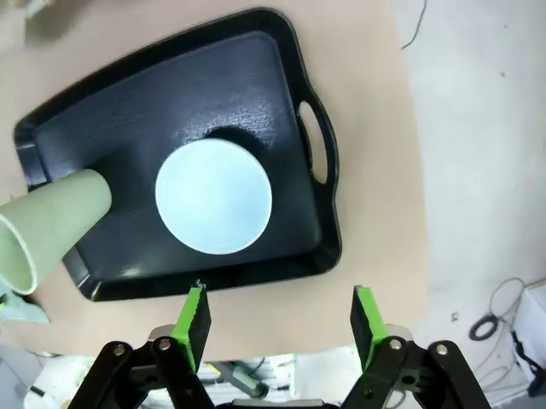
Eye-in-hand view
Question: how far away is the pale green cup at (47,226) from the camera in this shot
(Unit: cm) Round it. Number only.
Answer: 23

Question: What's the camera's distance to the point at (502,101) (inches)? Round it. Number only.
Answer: 41

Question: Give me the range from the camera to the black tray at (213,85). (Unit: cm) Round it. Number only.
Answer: 29

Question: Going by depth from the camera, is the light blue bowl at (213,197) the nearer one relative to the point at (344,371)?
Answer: yes

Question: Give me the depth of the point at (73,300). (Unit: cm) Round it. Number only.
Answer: 45

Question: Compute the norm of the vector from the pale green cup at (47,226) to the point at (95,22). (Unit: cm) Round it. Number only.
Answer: 24

